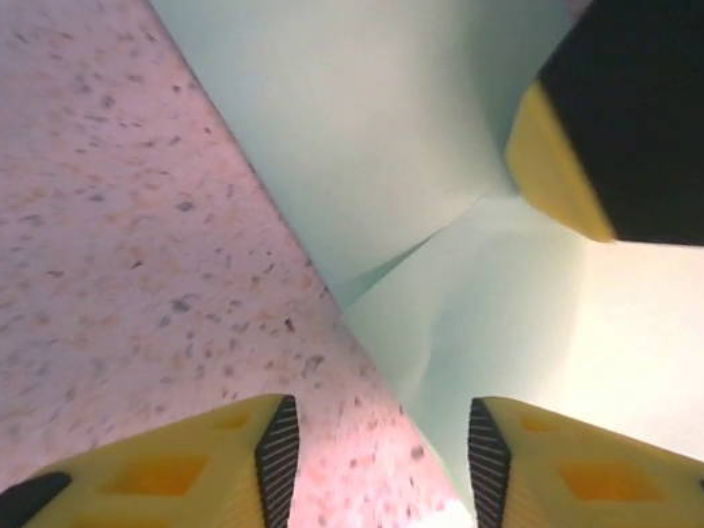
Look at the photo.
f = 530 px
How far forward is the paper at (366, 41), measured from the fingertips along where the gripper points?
About 8.3 cm, forward only.
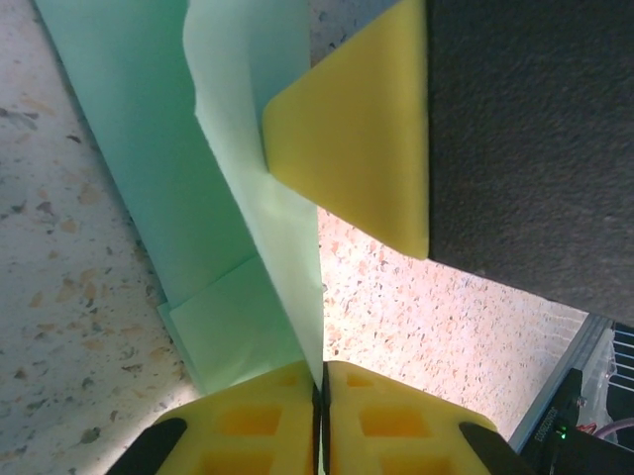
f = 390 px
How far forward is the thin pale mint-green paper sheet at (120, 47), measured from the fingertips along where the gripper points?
About 1.7 cm, forward only.
